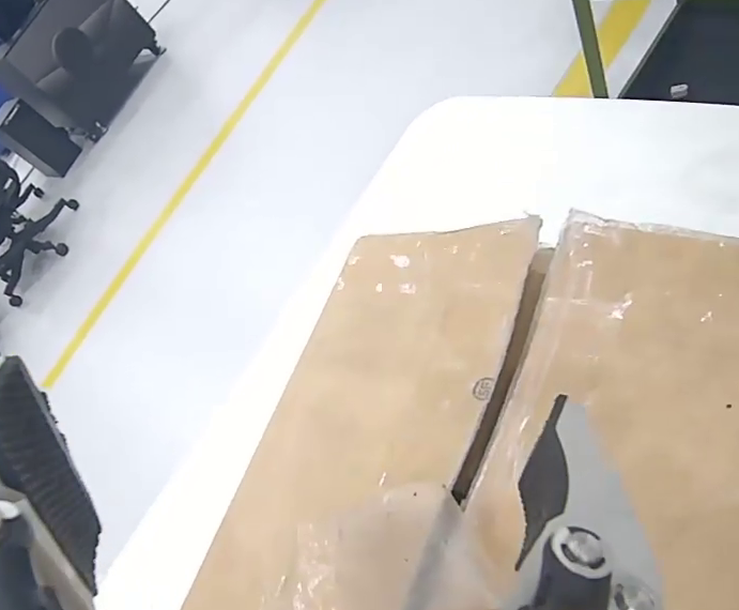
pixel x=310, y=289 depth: 55.6cm
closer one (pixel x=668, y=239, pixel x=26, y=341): Pixel x=668, y=239
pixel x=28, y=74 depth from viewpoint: 282.9cm
